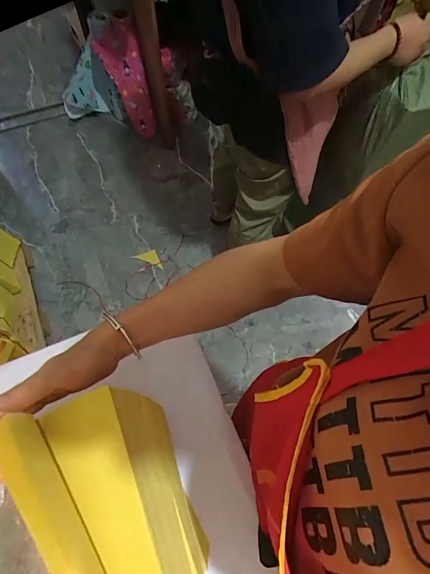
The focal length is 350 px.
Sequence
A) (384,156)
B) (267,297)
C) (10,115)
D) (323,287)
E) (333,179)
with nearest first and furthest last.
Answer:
(323,287) < (267,297) < (384,156) < (333,179) < (10,115)

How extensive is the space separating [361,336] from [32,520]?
0.713ft

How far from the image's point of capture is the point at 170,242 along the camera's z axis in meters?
1.566

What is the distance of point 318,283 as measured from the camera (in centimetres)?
30.2

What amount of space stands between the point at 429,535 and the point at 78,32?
2536 mm

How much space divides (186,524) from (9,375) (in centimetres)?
29.5

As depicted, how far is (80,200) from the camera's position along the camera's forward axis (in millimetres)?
1745

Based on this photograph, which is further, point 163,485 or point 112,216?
point 112,216

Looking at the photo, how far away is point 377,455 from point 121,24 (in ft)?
5.709

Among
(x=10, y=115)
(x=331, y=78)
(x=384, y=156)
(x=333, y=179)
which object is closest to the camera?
(x=331, y=78)

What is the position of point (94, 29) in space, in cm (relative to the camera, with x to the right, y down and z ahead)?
(-48.8, -104.7, 140.5)

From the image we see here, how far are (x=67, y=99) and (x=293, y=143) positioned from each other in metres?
1.546

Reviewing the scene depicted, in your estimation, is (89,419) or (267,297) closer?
(89,419)

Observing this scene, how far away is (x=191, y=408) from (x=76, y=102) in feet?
6.258

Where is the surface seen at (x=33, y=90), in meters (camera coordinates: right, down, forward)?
(-0.994, -1.076, 1.888)

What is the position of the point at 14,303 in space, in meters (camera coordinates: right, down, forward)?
(-0.751, 0.064, 1.292)

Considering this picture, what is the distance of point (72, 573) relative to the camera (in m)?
0.202

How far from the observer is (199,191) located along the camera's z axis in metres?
1.622

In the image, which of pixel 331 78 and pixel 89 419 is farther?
pixel 331 78

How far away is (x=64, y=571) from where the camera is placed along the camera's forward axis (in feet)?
0.654

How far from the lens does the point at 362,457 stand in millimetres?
157

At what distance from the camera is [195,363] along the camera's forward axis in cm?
46.8

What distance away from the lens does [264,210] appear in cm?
103.1
